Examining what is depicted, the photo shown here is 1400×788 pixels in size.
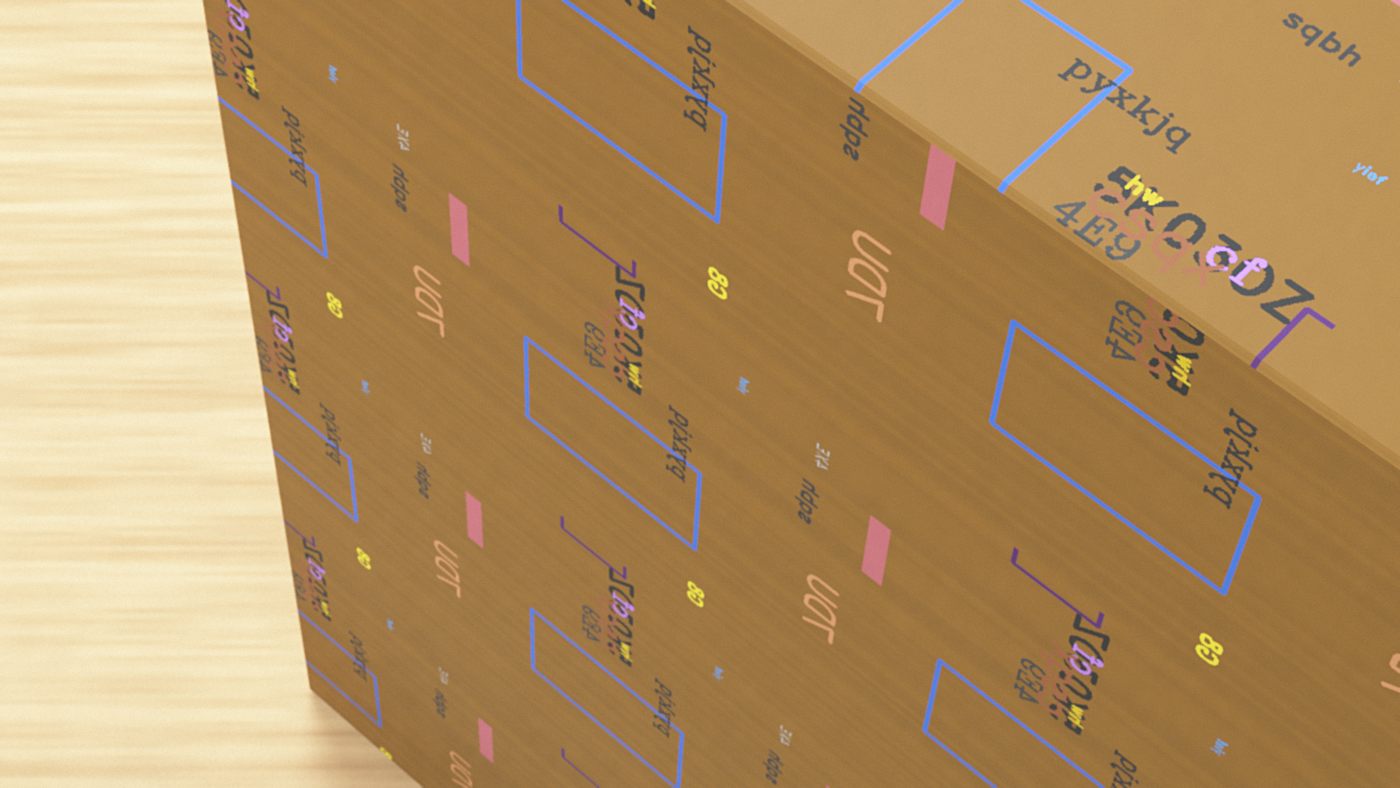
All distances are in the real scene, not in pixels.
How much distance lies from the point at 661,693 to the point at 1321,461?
18.0 centimetres

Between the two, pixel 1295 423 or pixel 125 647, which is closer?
pixel 1295 423

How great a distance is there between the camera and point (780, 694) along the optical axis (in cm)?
42.2

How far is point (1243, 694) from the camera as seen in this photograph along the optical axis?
33.1 centimetres

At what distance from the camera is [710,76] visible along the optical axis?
32.8 cm

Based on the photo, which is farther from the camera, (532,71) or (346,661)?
(346,661)

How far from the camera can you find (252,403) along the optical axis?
62.2 cm

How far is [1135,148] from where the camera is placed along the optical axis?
1.002 ft

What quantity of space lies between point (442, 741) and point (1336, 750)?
0.252 metres

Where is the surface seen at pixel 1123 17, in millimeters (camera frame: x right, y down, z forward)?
(47, -42, 316)

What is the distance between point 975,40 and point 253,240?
175mm

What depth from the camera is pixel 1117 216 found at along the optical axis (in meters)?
0.300

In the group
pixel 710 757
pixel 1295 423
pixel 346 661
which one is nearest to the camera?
pixel 1295 423

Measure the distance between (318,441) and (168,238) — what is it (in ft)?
0.563

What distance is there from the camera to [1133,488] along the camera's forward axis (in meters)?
0.320

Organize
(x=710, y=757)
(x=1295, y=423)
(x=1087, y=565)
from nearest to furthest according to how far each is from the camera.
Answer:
(x=1295, y=423)
(x=1087, y=565)
(x=710, y=757)

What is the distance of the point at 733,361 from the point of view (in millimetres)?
367

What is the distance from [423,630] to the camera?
512 mm

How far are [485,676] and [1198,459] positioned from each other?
0.222m

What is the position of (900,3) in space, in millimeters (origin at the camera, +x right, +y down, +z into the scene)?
(22, -43, 316)

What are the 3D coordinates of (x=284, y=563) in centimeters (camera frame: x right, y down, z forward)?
(-8.7, 3.6, 59.9)

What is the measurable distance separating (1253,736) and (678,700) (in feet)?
0.440

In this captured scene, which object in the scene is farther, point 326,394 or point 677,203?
point 326,394
